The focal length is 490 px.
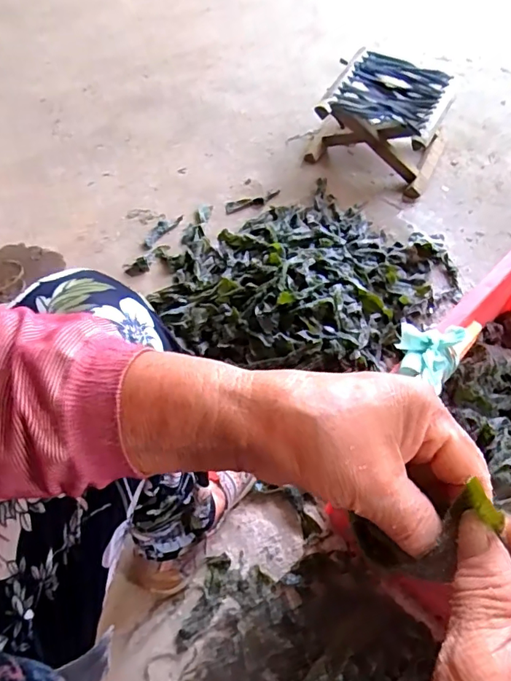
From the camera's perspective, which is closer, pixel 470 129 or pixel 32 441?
pixel 32 441

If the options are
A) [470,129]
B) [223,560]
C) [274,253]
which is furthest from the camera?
[470,129]

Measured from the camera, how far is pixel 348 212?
959 mm

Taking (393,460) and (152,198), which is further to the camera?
(152,198)

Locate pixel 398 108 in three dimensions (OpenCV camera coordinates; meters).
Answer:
(0.277, -0.449, 0.933)

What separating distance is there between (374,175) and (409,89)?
6.97 inches

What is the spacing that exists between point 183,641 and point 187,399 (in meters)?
0.49

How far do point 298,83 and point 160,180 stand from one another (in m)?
0.47

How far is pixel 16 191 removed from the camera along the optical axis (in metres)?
0.95

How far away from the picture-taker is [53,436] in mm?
208

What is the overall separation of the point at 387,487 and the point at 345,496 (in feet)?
0.05

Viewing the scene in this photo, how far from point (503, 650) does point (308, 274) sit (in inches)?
24.06

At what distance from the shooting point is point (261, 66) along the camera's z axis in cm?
123.6

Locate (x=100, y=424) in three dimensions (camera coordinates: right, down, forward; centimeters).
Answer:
(-6.3, 3.4, 20.4)

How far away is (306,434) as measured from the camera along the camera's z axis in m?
0.18

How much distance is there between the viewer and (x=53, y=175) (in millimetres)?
1028

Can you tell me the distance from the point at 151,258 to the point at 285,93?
23.24 inches

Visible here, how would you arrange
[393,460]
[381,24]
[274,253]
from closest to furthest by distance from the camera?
1. [393,460]
2. [274,253]
3. [381,24]

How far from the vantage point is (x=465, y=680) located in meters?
0.15

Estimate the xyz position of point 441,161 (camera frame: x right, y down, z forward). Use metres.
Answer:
(0.405, -0.389, 1.045)

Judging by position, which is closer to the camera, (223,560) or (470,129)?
(223,560)

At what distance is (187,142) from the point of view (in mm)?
1073

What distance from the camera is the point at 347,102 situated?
0.92 meters
